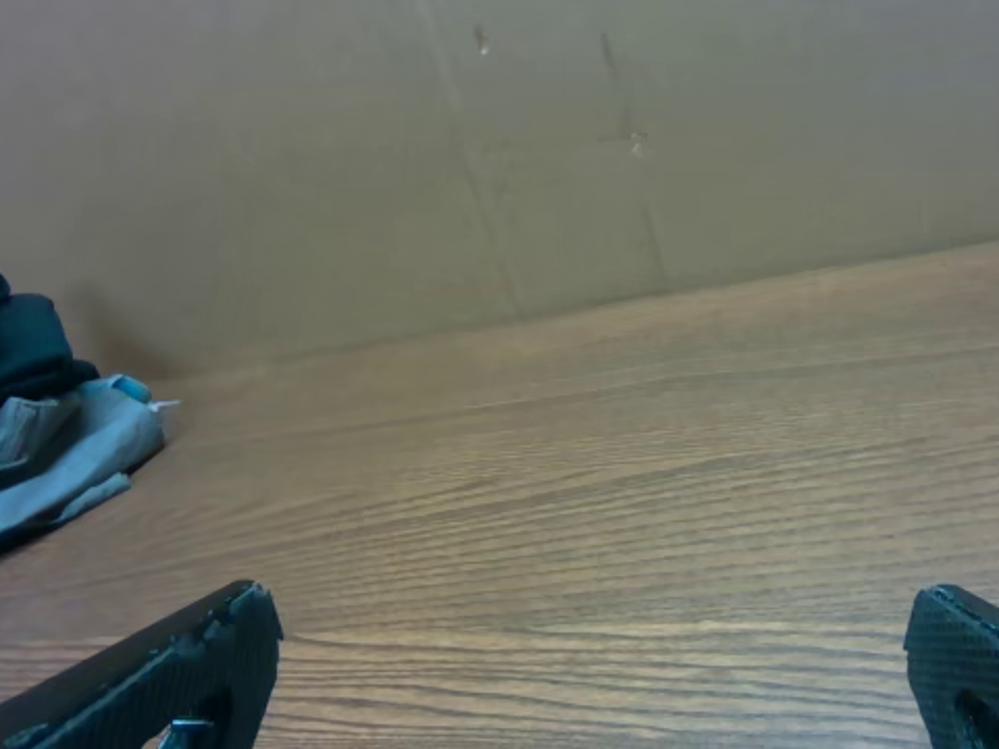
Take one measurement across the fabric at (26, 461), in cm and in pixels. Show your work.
Actual size ~ 9.9 cm
Endpoints: (2, 410), (57, 524)
Size in the image = sqrt((57 - 2)**2 + (524 - 410)**2) = 127 px
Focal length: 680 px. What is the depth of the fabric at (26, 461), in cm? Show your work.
Depth = focal length * actual size / size in the image = 680 * 9.9 / 127 = 53.0 cm
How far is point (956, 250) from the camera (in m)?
0.56
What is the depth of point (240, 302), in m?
0.72
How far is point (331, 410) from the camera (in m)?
0.60
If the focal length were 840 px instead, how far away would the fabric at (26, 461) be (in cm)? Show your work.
Depth = focal length * actual size / size in the image = 840 * 9.9 / 127 = 65.5 cm
